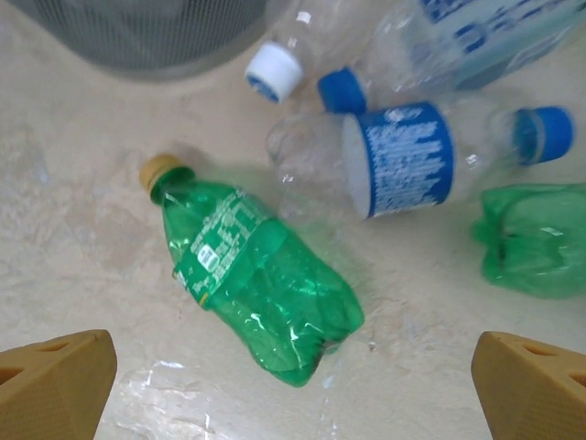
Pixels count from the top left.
<question>In this picture, how far from the camera is the white-capped bottle at [274, 71]? Answer in a sentence.</question>
<answer>The white-capped bottle at [274, 71] is at a depth of 20.7 centimeters.</answer>
<question>Compute the x-y correction (end-effector frame, no approach) needed to point the gripper at the white-capped bottle at [274, 71]. Answer in a sentence.</question>
<answer>For a straight-on approach to the white-capped bottle at [274, 71], shift the end effector 1.2 centimeters to the left and 5.4 centimeters up.</answer>
